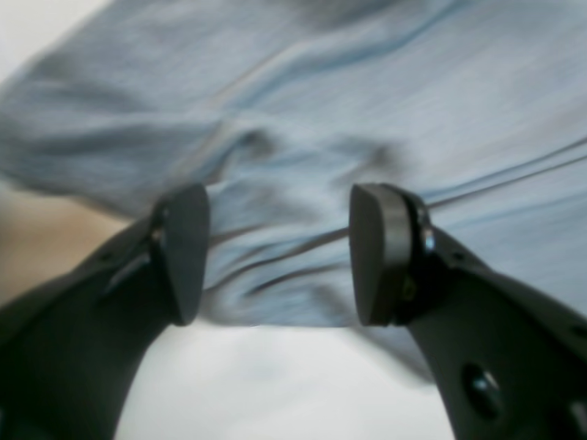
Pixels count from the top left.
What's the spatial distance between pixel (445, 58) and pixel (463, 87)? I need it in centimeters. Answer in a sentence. That's roughly 2.4 cm.
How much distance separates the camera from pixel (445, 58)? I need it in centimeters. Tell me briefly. Maybe 23.3 cm.
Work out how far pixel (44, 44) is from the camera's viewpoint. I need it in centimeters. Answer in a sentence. I'd estimate 23.2 cm.
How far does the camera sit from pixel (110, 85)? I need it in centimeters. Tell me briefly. About 23.6 cm.
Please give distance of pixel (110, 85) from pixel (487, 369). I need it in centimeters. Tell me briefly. approx 27.2 cm
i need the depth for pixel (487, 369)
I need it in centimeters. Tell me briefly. About 6.6 cm.
